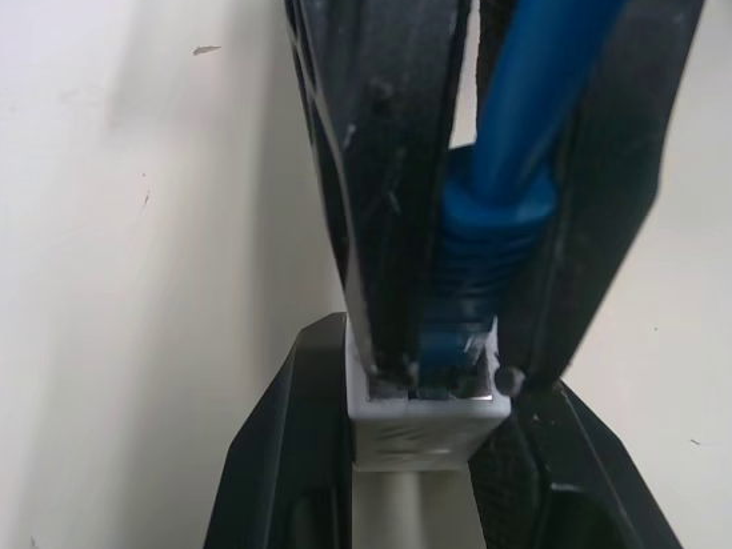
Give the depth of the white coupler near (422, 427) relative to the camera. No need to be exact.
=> Approximately 0.07m
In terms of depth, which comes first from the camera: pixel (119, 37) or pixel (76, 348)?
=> Pixel (76, 348)
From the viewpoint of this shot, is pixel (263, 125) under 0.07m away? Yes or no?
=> No
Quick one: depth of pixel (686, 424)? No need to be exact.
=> Approximately 0.10m
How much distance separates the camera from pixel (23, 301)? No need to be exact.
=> Approximately 0.11m
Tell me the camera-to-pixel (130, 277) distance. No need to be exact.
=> Approximately 0.11m
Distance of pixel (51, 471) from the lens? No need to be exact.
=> Approximately 0.09m
